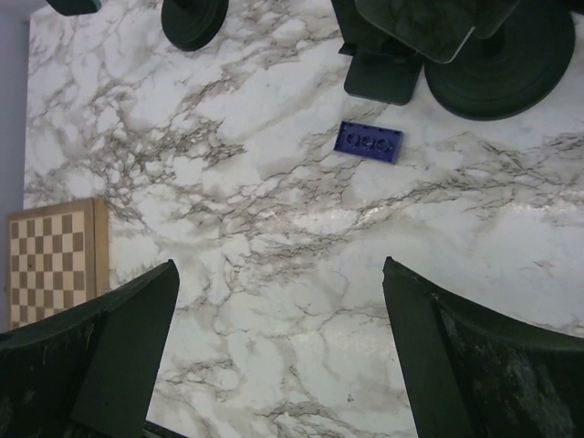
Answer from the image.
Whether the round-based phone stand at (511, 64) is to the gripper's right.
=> yes
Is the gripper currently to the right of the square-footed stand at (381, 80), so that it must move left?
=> no
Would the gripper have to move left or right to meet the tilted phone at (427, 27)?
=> right
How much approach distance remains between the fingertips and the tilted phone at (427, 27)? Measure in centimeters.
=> 13.0cm
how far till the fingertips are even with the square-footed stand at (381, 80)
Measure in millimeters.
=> 253mm
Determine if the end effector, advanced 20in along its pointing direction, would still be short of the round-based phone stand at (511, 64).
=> no
